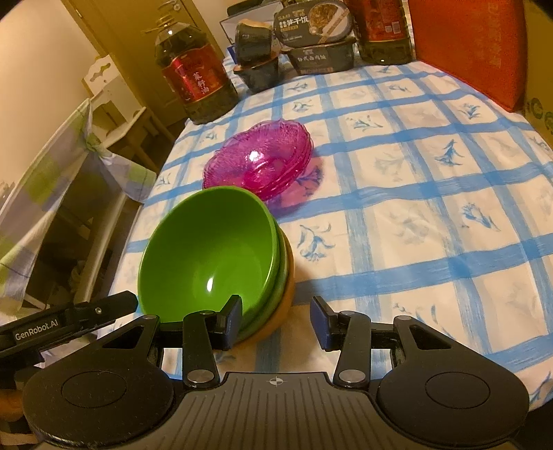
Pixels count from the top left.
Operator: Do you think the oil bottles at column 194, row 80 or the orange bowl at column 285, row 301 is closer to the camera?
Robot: I'd say the orange bowl.
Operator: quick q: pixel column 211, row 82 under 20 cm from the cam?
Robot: nope
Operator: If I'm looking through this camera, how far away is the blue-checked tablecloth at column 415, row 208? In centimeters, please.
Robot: 28.7 cm or so.
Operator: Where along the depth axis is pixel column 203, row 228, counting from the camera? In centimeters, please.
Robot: 27.1 cm or so.
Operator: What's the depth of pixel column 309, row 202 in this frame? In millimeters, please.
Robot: Estimated at 353 mm.
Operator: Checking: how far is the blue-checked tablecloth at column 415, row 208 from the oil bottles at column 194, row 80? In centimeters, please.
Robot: 58.8 cm or so.
